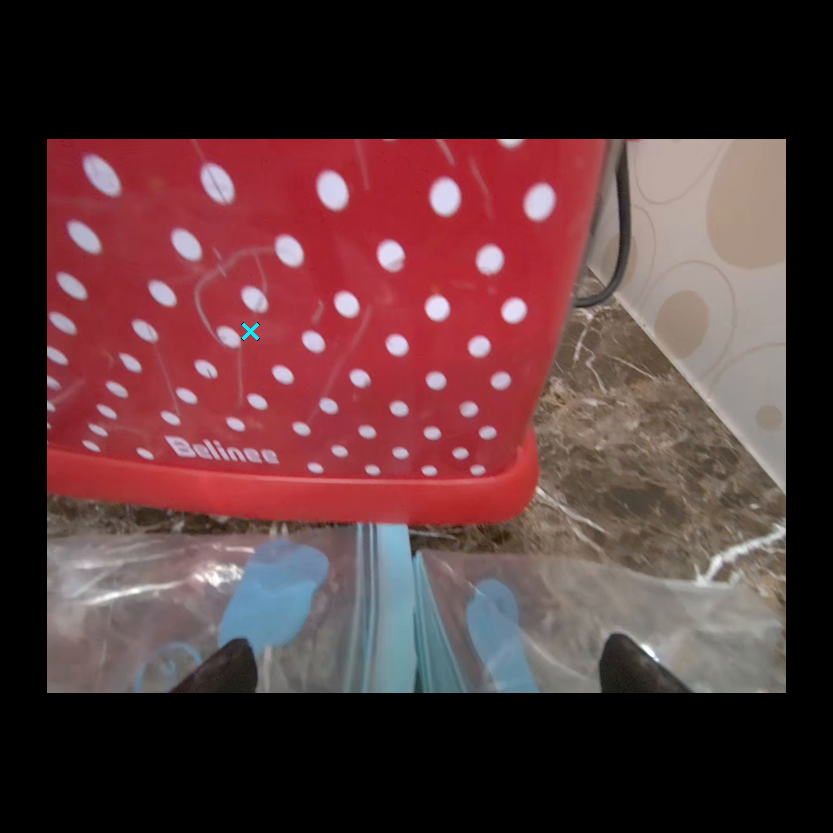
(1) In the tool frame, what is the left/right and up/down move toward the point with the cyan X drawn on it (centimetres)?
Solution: left by 5 centimeters, up by 7 centimeters
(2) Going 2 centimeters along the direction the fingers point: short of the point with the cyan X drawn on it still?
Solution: yes
